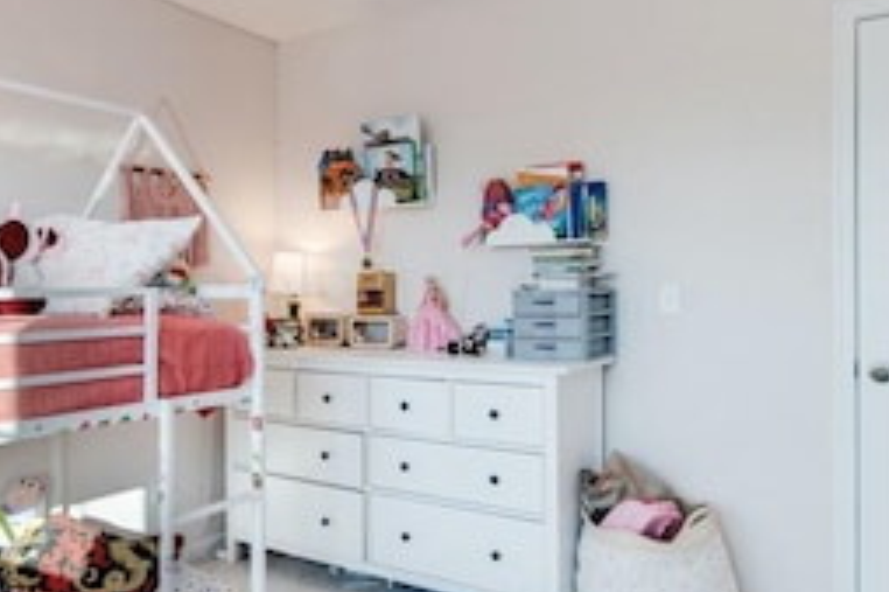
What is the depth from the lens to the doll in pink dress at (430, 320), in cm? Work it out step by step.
Opposite edges: (432, 276), (432, 355)
Actual size across the line of sight ≈ 31.7 cm
Size in pixels = 355 - 276 = 79 px
Focal length ≈ 840 px
Distance from the camera = focal length × actual size / size in pixels = 840 × 31.7 / 79 = 337.1 cm
